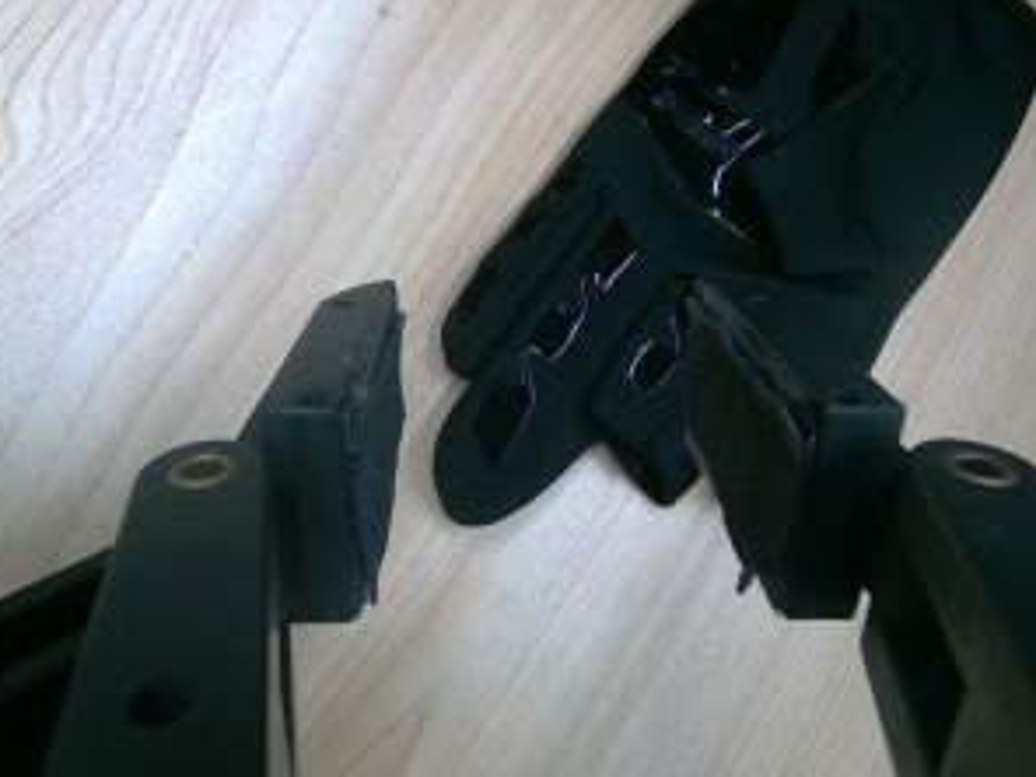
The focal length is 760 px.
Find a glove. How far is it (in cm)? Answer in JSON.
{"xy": [778, 169], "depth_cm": 19.3}
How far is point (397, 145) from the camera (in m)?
0.19
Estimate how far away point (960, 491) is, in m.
0.07
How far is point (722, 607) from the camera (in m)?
0.19
